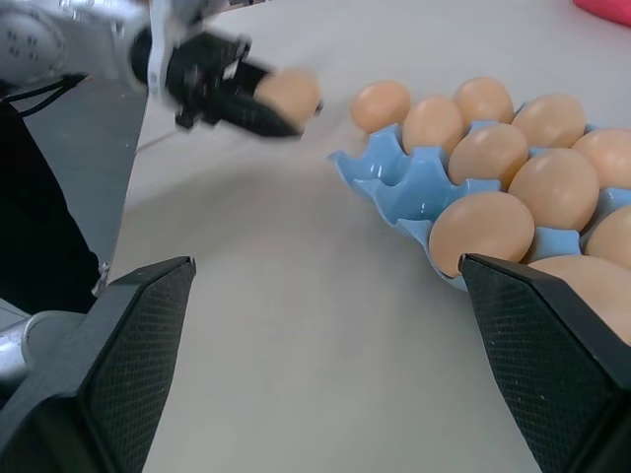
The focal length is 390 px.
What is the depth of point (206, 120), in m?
0.27
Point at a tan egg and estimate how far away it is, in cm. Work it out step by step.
Location: (555, 184)
Edges: (532, 157), (587, 222)
Apparent span = sqrt((587 - 532)**2 + (222 - 157)**2) = 85 px
Actual span ~ 4.2 cm
Distance = focal length * actual span / apparent span = 390 * 4.2 / 85 = 19.3 cm
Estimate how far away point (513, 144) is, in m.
0.22
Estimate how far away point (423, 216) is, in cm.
23.7
